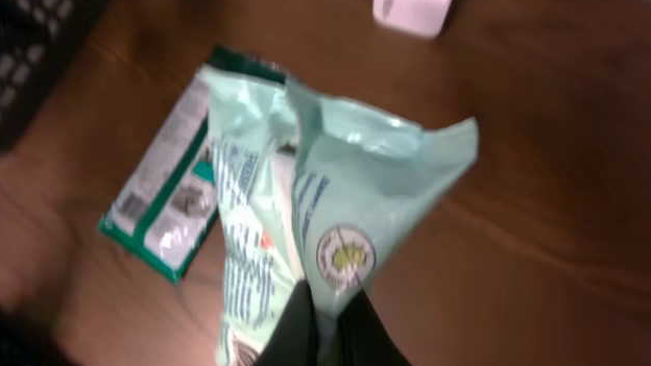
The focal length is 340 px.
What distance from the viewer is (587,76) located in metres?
0.395

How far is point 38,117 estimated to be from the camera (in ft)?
1.615

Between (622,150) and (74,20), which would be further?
(74,20)

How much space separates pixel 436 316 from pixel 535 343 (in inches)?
4.03

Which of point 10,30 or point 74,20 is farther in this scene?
point 74,20

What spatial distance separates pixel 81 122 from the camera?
48.0 centimetres

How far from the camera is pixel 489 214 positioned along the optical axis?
1.258 feet

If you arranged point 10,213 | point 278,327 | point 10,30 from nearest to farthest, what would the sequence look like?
point 278,327
point 10,30
point 10,213

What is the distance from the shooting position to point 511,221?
0.379 metres

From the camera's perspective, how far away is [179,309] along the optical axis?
413 mm

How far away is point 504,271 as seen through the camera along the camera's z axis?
14.61 inches

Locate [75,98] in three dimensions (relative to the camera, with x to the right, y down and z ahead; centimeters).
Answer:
(-36.8, -12.5, 48.8)

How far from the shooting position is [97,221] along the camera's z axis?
0.449 m

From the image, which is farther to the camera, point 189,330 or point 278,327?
point 189,330

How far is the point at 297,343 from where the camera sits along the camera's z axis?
0.061m

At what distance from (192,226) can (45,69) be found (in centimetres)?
32.5

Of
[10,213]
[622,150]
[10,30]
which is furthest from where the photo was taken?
[10,213]

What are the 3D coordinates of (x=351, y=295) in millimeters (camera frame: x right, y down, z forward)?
(6, 26, 78)

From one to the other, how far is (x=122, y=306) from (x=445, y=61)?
511 mm

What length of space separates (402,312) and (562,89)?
1.050 ft

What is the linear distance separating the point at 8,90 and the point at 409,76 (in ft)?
1.729

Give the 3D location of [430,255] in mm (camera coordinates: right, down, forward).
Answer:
(119, 83, 384)

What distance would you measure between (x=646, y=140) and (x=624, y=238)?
11.3cm
